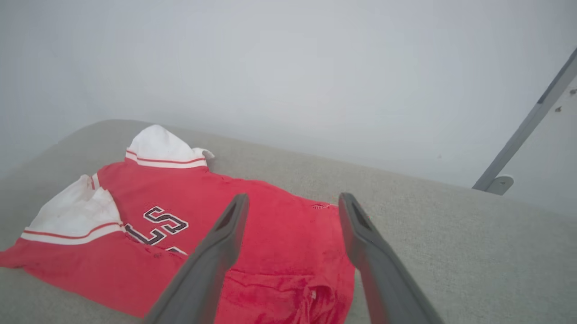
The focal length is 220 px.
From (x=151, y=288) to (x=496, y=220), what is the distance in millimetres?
485

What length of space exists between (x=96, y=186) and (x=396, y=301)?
453 mm

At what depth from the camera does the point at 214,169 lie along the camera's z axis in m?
0.399

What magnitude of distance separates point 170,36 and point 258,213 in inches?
20.02

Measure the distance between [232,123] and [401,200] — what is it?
0.491m

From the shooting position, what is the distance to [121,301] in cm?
23.8

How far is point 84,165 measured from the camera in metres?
0.419

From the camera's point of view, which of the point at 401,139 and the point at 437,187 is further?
the point at 401,139

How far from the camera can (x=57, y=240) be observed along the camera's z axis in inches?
11.14

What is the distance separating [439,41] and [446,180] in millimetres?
340

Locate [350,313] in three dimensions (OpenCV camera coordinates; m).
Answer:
(0.065, 0.160, 0.229)

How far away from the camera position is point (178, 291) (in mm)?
61

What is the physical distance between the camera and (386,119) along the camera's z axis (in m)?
0.510

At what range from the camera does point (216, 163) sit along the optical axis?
1.359 ft

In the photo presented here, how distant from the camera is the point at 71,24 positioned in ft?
1.905

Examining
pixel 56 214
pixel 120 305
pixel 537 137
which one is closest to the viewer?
pixel 120 305

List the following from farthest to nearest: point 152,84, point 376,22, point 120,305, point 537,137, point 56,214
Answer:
point 152,84, point 537,137, point 376,22, point 56,214, point 120,305

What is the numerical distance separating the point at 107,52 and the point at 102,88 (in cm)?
15.5

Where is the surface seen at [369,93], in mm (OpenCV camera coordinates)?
(180, -147, 485)

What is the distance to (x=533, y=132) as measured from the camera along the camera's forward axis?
49.5 centimetres

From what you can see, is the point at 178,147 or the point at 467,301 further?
the point at 178,147

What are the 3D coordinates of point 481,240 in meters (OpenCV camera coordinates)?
(0.269, 0.111, 0.300)

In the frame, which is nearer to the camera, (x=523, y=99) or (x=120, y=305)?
(x=120, y=305)
